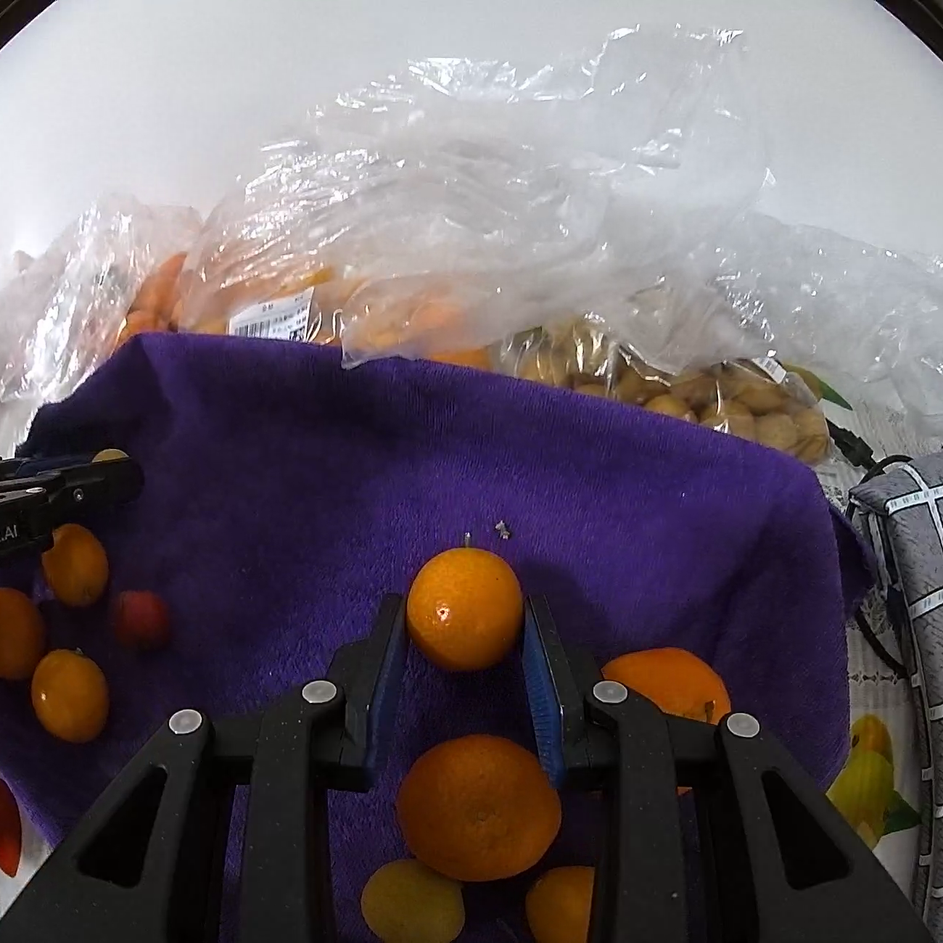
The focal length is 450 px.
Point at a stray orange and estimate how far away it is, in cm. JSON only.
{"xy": [465, 600], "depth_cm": 10.4}
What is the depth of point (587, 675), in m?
0.082
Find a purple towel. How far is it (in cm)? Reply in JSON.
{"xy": [300, 482], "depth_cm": 16.6}
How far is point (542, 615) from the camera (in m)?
0.105
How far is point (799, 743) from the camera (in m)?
0.082
